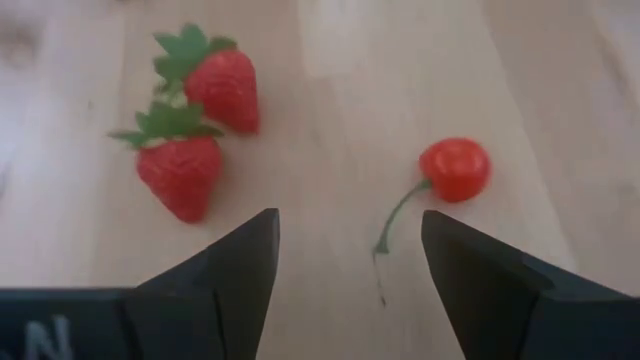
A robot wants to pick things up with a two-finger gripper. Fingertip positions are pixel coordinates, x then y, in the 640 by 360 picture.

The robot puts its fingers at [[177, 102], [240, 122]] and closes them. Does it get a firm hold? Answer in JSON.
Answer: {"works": false, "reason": "too_narrow"}

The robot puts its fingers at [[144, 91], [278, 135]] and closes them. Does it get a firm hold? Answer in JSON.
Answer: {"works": true}

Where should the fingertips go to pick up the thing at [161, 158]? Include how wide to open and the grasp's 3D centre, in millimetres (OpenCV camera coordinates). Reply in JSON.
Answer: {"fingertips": [[127, 106], [297, 129]], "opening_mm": 81, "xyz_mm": [-49, -27, 146]}

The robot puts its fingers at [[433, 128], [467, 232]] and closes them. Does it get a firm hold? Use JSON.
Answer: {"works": true}

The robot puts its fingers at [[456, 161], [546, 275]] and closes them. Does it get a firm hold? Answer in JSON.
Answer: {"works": false, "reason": "finger_hits_object"}

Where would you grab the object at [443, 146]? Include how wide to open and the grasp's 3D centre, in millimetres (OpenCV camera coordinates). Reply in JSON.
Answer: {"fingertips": [[401, 140], [499, 216]], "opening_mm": 49, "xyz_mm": [53, -1, 133]}

